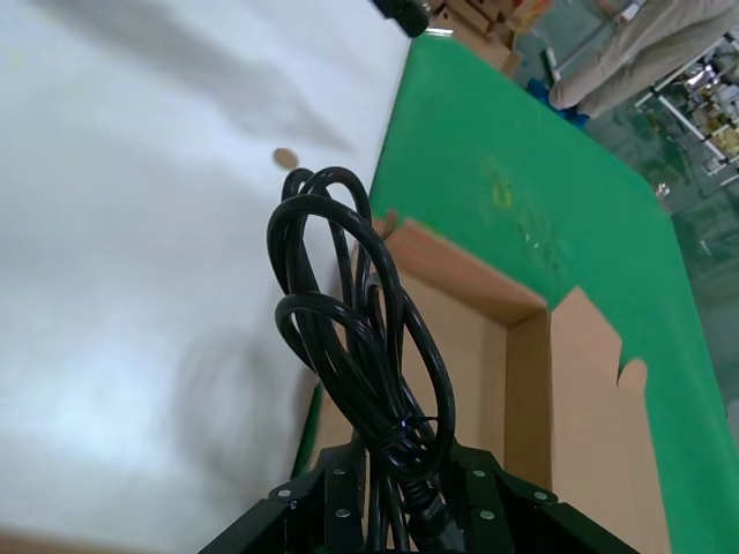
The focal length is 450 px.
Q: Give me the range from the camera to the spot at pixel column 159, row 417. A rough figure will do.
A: 11 inches
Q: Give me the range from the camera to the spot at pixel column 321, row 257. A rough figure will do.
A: 16 inches
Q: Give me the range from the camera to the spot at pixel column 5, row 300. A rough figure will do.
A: 11 inches
